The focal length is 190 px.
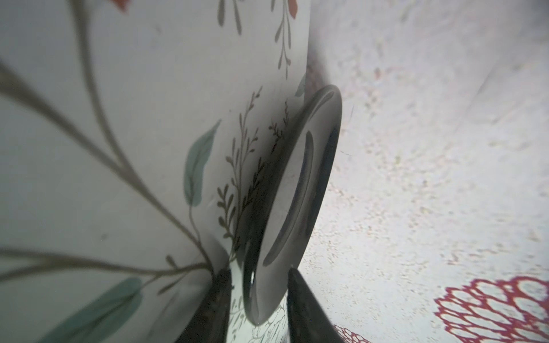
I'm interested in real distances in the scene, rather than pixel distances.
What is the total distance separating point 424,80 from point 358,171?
0.283 ft

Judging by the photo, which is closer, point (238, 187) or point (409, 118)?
point (238, 187)

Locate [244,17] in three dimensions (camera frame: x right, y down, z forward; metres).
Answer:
(-0.004, -0.047, 0.062)

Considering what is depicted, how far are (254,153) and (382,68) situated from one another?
117 millimetres

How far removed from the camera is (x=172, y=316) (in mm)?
72

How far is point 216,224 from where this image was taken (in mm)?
81

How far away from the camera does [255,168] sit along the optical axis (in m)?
0.09

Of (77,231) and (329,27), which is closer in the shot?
(77,231)

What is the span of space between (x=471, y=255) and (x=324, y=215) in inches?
5.29

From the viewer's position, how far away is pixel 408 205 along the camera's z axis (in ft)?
0.60

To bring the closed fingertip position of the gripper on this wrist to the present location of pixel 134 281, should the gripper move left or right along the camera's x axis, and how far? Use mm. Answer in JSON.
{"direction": "left", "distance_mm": 34}

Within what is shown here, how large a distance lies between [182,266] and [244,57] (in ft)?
0.24

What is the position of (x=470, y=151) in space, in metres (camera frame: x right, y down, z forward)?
(0.151, -0.012, 0.136)

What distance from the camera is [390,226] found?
0.681ft

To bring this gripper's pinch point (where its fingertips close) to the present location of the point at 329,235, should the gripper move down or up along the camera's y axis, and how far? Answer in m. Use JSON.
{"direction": "down", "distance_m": 0.036}

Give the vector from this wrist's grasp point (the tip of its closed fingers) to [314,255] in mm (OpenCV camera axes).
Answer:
(95, 82, 224)

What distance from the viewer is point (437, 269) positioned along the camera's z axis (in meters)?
0.21

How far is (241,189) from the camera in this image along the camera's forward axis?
89 millimetres

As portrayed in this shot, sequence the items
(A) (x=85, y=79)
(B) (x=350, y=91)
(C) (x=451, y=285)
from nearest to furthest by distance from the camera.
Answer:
(A) (x=85, y=79) < (B) (x=350, y=91) < (C) (x=451, y=285)

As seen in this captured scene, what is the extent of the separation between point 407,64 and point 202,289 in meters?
0.17

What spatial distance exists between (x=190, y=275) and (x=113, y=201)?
0.04 m

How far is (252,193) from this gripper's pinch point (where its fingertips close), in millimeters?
40

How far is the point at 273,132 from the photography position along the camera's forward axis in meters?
0.10

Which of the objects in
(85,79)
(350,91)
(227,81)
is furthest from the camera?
(350,91)

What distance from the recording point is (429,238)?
0.626 feet

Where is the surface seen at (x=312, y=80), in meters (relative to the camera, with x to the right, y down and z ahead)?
(0.045, -0.071, 0.161)

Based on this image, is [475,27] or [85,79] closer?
[85,79]
